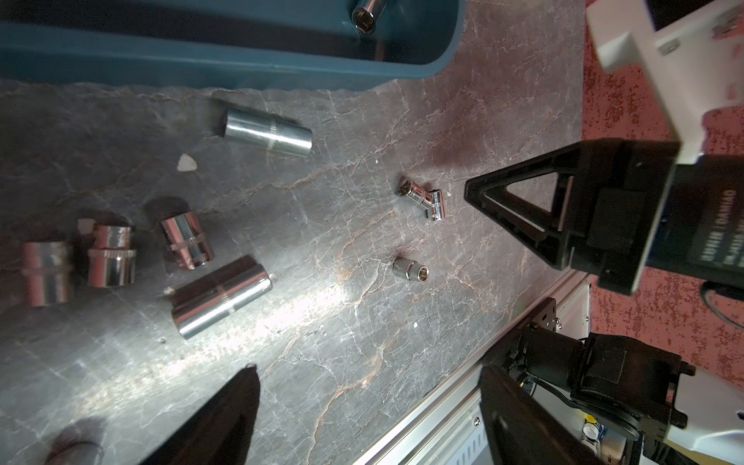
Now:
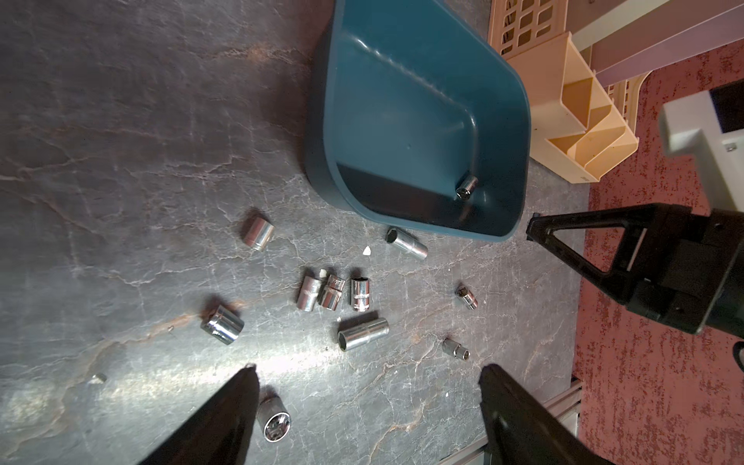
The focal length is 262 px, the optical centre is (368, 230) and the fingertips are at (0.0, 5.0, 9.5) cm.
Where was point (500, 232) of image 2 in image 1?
[427, 59]
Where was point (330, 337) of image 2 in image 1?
[163, 322]
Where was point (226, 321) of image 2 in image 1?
out of view
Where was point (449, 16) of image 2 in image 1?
out of view
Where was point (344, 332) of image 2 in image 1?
[180, 308]
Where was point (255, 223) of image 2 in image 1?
out of view
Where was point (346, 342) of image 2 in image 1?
[181, 325]
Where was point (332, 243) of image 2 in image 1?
[83, 164]
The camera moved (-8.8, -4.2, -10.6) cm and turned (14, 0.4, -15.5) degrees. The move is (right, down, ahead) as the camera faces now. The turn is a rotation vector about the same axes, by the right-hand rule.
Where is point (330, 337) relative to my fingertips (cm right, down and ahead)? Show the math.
Match in image 1: (163, 322)
Lens distortion: small
Without the rotation = (163, 322) rotated by (-14, -0.4, 15.5) degrees = (112, 334)
Parallax in x = 112 − 330 = -218 px
Pixels from centre = 112 − 368 = -256 px
Depth = (focal length × move right − pixels from centre × move ahead) / parallax = (262 × (-8.8) − (-256) × (-10.6)) / (-218) = (-2305.6 − 2713.6) / (-218) = -5019.2 / (-218) = 23.0 cm
Right of the camera ≈ -3.3 cm
Down from the camera ≈ 8.8 cm
Offset = (right, down, depth) − fingertips = (-3.3, 8.8, 23.0) − (0.0, 5.0, 9.5) = (-3.3, 3.8, 13.5) cm
If I closed now, would that point be between the fingertips? no
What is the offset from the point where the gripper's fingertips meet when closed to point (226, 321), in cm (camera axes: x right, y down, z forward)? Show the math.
Match in image 1: out of view, so can't triangulate
Depth ≈ 16.9 cm
Right of the camera ≈ -9.2 cm
Down from the camera ≈ 5.5 cm
Offset = (right, down, depth) − fingertips = (-9.2, 5.5, 16.9) − (0.0, 5.0, 9.5) = (-9.2, 0.5, 7.4) cm
If I closed now, would that point be between the fingertips? no
